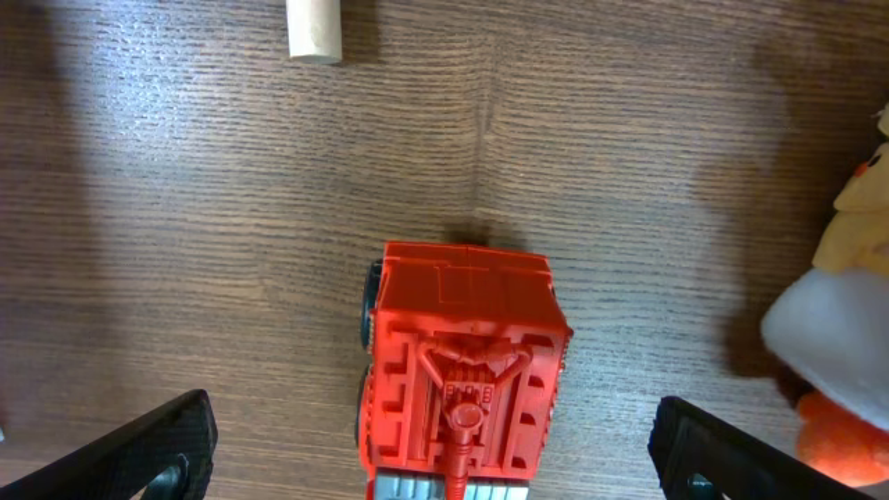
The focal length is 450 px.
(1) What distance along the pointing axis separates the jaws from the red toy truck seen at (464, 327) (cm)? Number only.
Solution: 1.3
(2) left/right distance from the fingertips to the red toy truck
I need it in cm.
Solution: right: 0.6
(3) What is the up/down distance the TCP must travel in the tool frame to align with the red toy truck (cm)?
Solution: up: 1.3
